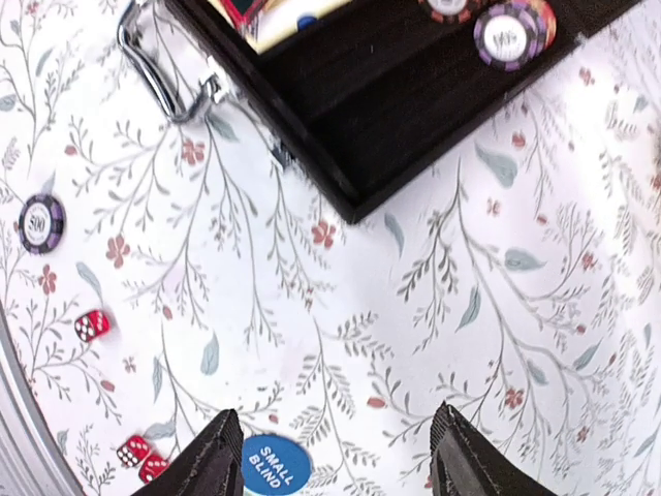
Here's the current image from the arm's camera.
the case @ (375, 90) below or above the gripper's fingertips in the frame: above
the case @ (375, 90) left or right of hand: right
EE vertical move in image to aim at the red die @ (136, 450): down
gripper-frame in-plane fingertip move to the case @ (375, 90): right: 0.9in / up: 3.4in
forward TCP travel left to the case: 5.0in
